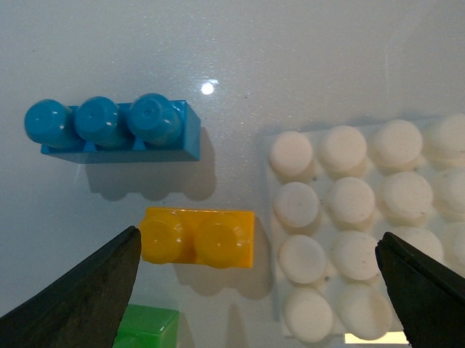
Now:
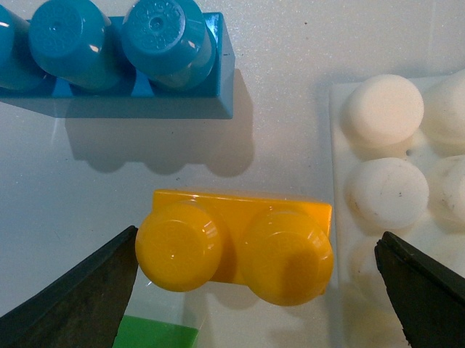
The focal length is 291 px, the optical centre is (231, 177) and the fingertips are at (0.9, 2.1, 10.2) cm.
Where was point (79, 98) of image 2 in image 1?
[99, 152]
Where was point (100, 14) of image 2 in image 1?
[115, 106]
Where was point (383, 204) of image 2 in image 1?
[289, 211]
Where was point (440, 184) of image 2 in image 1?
[326, 197]
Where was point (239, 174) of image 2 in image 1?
[206, 198]
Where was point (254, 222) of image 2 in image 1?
[204, 222]
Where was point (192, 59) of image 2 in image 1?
[167, 129]
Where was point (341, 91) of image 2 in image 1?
[267, 141]
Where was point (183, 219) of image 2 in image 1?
[162, 220]
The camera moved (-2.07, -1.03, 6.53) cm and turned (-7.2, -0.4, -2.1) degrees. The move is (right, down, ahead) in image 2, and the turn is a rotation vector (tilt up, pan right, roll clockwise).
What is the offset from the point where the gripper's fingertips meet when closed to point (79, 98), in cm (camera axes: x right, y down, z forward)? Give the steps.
In image 1: (99, 152)
Lens distortion: small
Without the rotation = (99, 152) rotated by (7.2, 0.4, 2.1) degrees = (101, 110)
Parallax in x = 101 - 79 = 22 px
Pixels from centre = 101 - 231 = -130 px
Depth = (focal length × move right - pixels from centre × move ahead) / parallax = (291 × (-2.07) - (-130) × 6.53) / 22 = (-602.37 - (-848.9)) / 22 = 246.53 / 22 = 11.2 cm
Right of the camera = (x - centre x) × depth / focal length = (79 - 231) × 11.2 / 291 = -5.9 cm
Down from the camera = (y - centre y) × depth / focal length = (98 - 177) × 11.2 / 291 = -3.0 cm
Offset = (right, down, depth) - fingertips = (-5.9, -3.0, 11.2) - (0.9, 2.1, 10.2) = (-6.8, -5.1, 1.0) cm
Between the fingers? no
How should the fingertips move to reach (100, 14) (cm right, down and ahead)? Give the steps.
In image 1: (115, 106)
Lens distortion: small
Without the rotation = (115, 106) rotated by (7.2, 0.4, 2.1) degrees = (116, 62)
Parallax in y = 62 - 14 = 48 px
Pixels from centre = 62 - 177 = -115 px
Depth = (focal length × move down - pixels from centre × move ahead) / parallax = (291 × (-1.03) - (-115) × 6.53) / 48 = (-299.73 - (-750.95)) / 48 = 451.22 / 48 = 9.4 cm
Right of the camera = (x - centre x) × depth / focal length = (100 - 231) × 9.4 / 291 = -4.2 cm
Down from the camera = (y - centre y) × depth / focal length = (14 - 177) × 9.4 / 291 = -5.3 cm
Offset = (right, down, depth) - fingertips = (-4.2, -5.3, 9.4) - (0.9, 2.1, 10.2) = (-5.1, -7.4, -0.8) cm
Between the fingers? no
